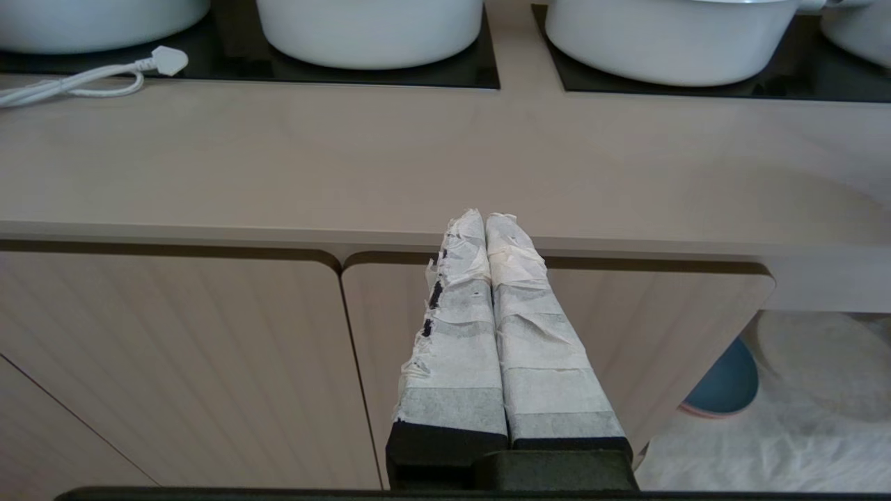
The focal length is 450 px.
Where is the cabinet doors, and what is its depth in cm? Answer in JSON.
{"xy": [175, 362], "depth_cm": 53.0}
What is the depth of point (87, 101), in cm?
52.7
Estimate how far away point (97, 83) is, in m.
0.548
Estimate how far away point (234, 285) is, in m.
0.429
